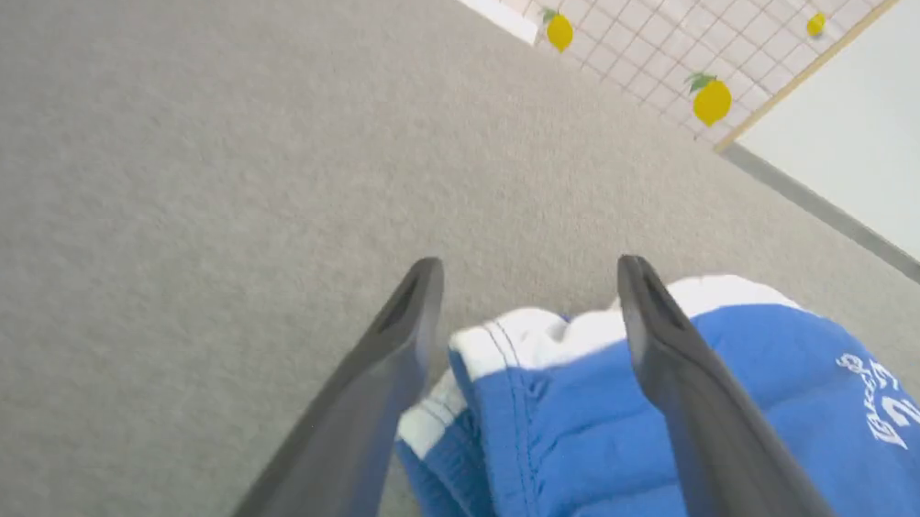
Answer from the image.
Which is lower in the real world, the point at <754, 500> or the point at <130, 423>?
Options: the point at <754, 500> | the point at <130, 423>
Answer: the point at <130, 423>
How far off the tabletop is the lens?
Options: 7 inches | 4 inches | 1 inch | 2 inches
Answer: 7 inches
